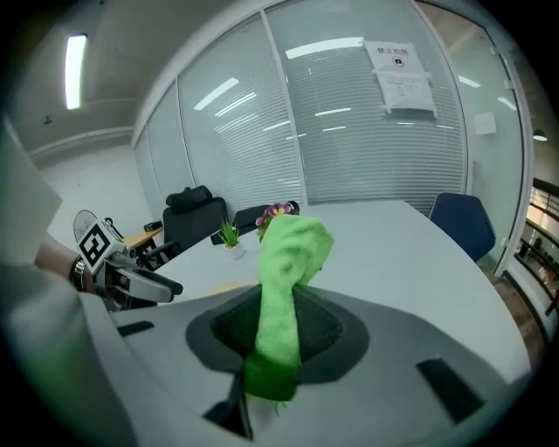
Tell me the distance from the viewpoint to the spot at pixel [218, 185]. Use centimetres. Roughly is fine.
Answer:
About 108 cm
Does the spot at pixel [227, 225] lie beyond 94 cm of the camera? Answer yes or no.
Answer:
No
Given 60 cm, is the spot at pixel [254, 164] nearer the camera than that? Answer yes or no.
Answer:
No
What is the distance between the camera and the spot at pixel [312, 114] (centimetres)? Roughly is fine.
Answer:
About 62 cm
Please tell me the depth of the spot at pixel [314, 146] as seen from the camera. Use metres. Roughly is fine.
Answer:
About 0.69 m
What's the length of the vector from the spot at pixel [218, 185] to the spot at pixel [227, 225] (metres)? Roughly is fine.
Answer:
About 0.85 m
